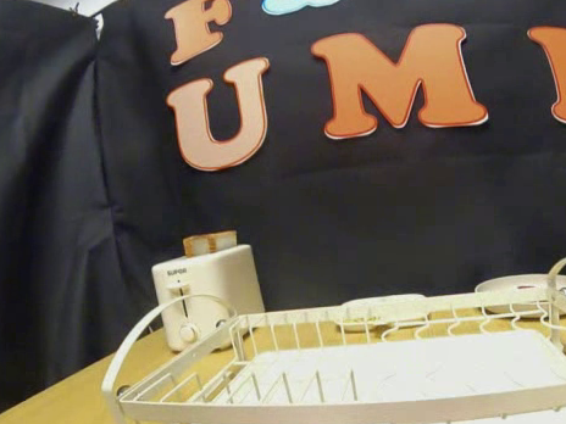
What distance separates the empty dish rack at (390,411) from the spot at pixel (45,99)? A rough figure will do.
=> 118cm
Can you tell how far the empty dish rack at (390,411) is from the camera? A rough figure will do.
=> 19cm
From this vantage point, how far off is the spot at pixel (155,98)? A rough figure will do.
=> 104cm
